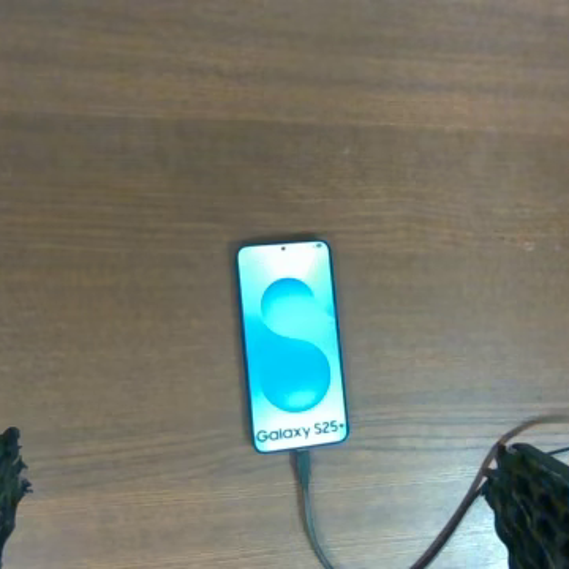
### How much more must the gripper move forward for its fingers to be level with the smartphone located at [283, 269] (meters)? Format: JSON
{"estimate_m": 0.291}

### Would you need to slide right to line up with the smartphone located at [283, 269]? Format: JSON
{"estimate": true}

